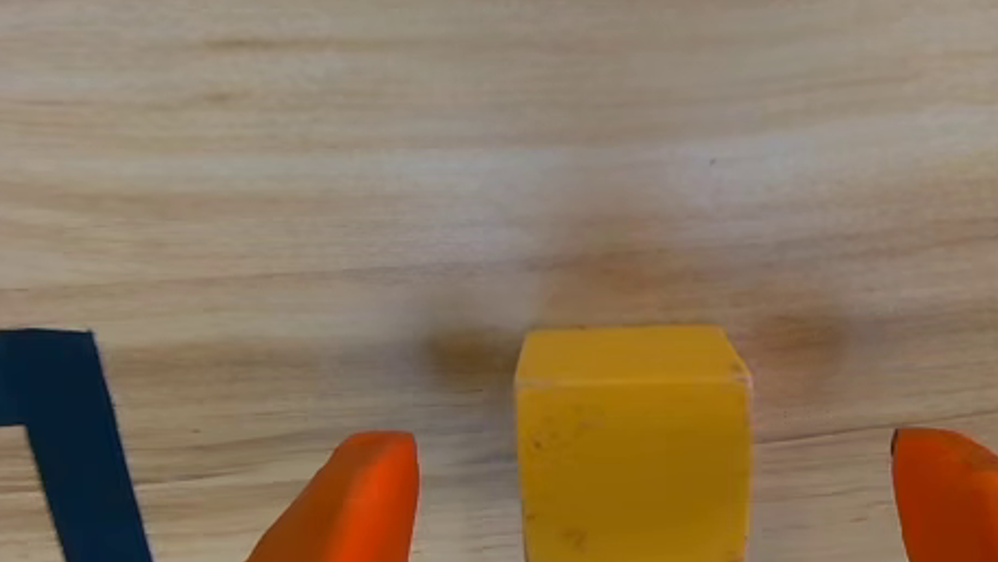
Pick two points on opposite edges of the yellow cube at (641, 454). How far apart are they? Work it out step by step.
Real size: about 3.9 cm
Edge pixels: (518, 454), (750, 454)
Size in pixels = 750 - 518 = 232 px
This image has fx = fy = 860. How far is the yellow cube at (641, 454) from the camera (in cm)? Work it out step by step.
Distance = focal length * real size / size in pixels = 860 * 3.9 / 232 = 14.5 cm
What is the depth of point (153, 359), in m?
0.177
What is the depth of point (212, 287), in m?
0.173
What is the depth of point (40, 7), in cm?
15.4
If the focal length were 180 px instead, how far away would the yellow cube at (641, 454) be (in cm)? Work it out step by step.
Distance = focal length * real size / size in pixels = 180 * 3.9 / 232 = 3.0 cm
